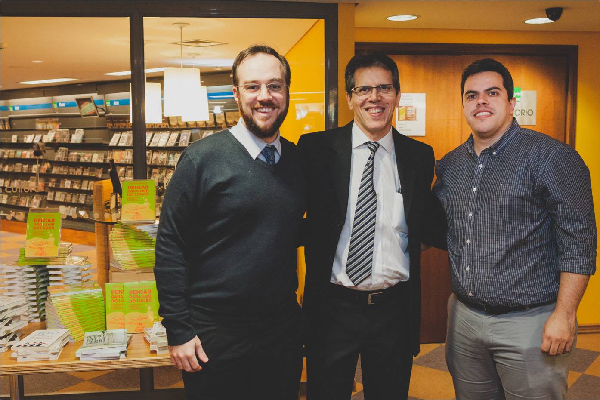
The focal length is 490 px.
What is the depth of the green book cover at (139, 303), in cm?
261.3
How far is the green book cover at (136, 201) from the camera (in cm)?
268.6
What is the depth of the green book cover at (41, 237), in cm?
265.2
